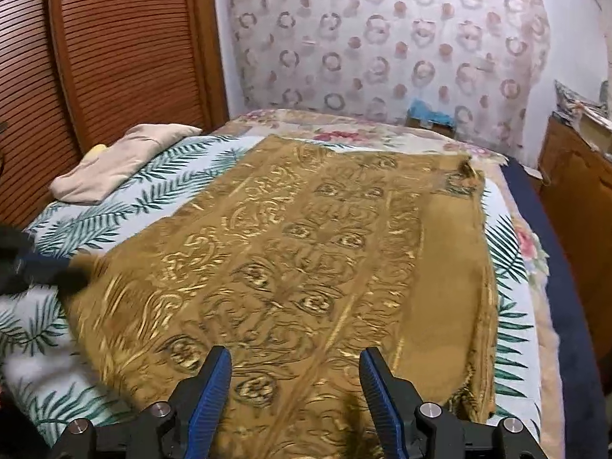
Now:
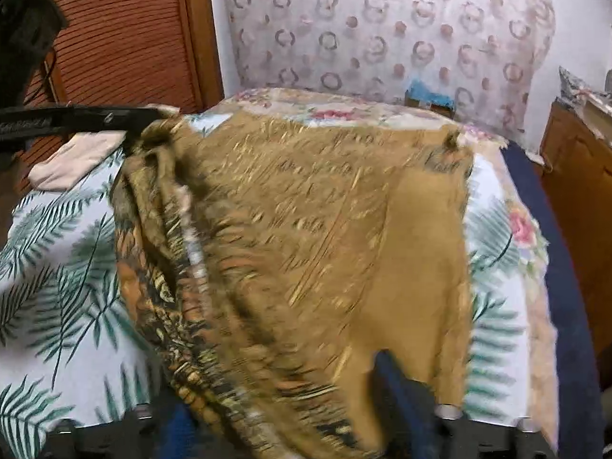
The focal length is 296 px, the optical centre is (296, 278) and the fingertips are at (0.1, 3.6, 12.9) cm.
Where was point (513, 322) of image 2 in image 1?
[526, 328]
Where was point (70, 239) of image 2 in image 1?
[108, 250]
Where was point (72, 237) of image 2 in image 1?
[110, 249]
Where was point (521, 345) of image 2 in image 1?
[531, 350]
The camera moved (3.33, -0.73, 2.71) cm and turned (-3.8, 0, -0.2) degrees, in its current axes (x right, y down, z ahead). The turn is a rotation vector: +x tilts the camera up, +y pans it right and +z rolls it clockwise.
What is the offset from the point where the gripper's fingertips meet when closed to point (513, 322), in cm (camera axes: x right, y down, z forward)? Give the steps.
In image 1: (526, 328)
Lens distortion: too large to triangulate
Depth ≈ 14.5 cm
Right of the camera ≈ 13.4 cm
Down from the camera ≈ 2.7 cm
From the fingertips = (right, down, depth) - fingertips = (13.4, 2.7, 14.5) - (0.1, 3.6, 12.9) = (13.3, -0.9, 1.6) cm
If I closed now, would that point be between the fingertips? no
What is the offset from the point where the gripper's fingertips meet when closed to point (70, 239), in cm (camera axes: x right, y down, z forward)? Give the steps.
In image 1: (108, 250)
Lens distortion: too large to triangulate
Depth ≈ 22.9 cm
Right of the camera ≈ -22.5 cm
Down from the camera ≈ -3.9 cm
From the fingertips = (right, down, depth) - fingertips = (-22.5, -3.9, 22.9) - (0.1, 3.6, 12.9) = (-22.6, -7.5, 10.0) cm
If I closed now, would that point be between the fingertips? no
